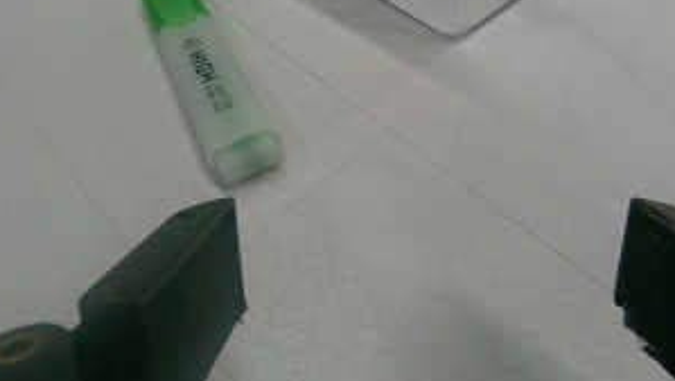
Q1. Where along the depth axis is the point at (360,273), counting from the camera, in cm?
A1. Approximately 14.8 centimeters.

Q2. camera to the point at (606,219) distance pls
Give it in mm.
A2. The camera is 148 millimeters from the point at (606,219).

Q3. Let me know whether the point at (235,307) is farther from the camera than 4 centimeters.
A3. yes

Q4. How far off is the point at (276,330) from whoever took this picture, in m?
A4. Roughly 0.142 meters.

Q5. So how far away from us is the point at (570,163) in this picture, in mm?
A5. Maybe 162 millimeters.

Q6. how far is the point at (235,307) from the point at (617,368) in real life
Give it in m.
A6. My estimate is 0.101 meters.

